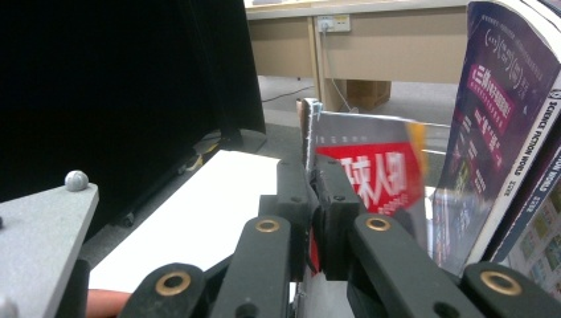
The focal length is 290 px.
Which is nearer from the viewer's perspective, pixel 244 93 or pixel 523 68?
pixel 523 68

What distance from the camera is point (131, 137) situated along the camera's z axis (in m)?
1.301

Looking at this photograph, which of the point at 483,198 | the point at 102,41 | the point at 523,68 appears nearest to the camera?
the point at 523,68

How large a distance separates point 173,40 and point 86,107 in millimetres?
526

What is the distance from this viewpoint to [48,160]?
1021mm

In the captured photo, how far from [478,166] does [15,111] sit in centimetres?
123.0

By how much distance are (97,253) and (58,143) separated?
0.519 meters

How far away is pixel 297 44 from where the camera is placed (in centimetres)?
163.9

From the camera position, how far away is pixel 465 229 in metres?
0.240

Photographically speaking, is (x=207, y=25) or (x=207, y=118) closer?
(x=207, y=25)

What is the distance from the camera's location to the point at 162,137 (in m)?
1.464

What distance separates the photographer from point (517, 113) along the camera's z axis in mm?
170

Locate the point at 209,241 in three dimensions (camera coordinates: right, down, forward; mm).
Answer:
(-106, 123, 430)

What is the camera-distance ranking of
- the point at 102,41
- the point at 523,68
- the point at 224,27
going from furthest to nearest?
the point at 224,27 → the point at 102,41 → the point at 523,68

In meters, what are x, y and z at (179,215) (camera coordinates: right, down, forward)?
(-0.171, 0.094, 0.485)

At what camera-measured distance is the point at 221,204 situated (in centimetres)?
49.1

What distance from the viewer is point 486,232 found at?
0.641 feet

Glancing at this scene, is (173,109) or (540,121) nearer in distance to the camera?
(540,121)

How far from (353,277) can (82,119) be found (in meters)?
1.300

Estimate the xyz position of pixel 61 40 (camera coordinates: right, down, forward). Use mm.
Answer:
(-756, -411, 986)

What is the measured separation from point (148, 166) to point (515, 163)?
4.893 ft

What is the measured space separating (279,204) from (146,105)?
1431mm

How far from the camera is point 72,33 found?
101.2cm
